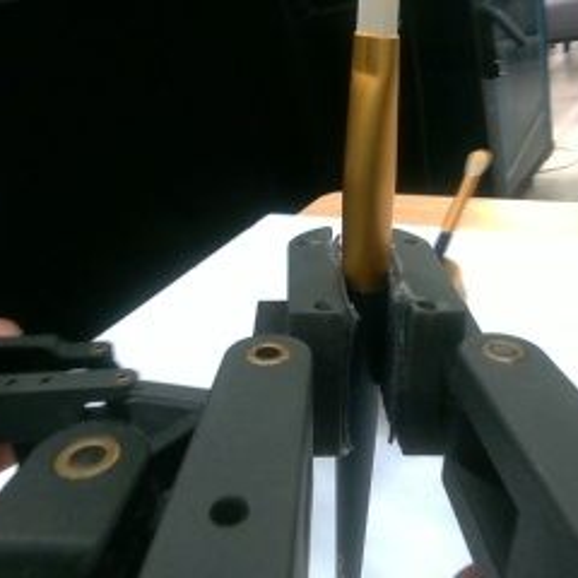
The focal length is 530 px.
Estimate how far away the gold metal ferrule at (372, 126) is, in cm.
9.0
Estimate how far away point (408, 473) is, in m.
0.279
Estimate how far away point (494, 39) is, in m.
1.410
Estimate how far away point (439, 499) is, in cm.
26.1
